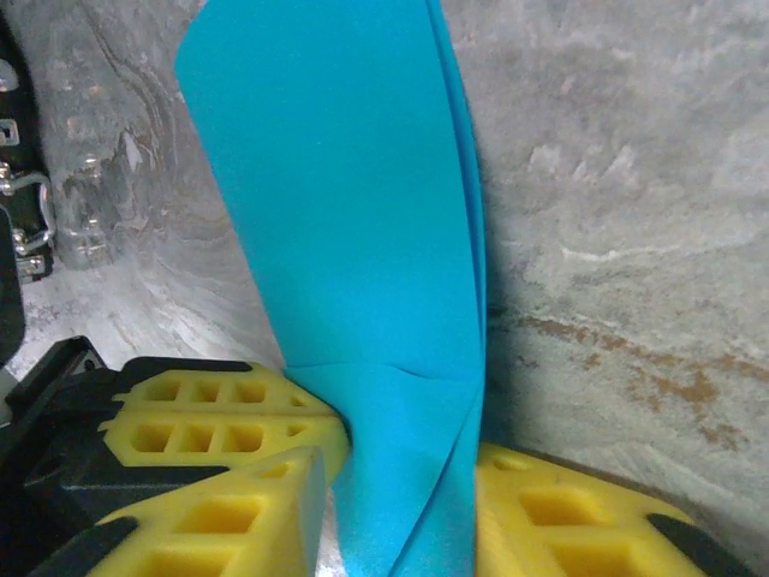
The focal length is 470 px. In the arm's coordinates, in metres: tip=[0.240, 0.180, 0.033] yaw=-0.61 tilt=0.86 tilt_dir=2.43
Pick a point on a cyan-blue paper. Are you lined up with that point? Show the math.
Cyan-blue paper: pixel (327, 105)
Spot straight below the gripper: (450, 428)
Error right in the image ≈ -0.036 m
Error up in the image ≈ 0.067 m
Image right, in the arm's axes = (cos(yaw), sin(yaw)) = (cos(-0.61), sin(-0.61)) = (0.820, -0.573)
Image up, in the arm's axes = (-sin(yaw), cos(yaw)) = (0.573, 0.820)
Move = error right * image right + error up * image up = -0.036 * (0.820, -0.573) + 0.067 * (0.573, 0.820) = (0.009, 0.076) m
New position = tip + move = (0.240, 0.180) + (0.009, 0.076) = (0.249, 0.256) m
Distance to move = sqrt(0.009^2 + 0.076^2) = 0.077 m
Lined up (within 0.02 m)? 0.077 >= 0.02, so no
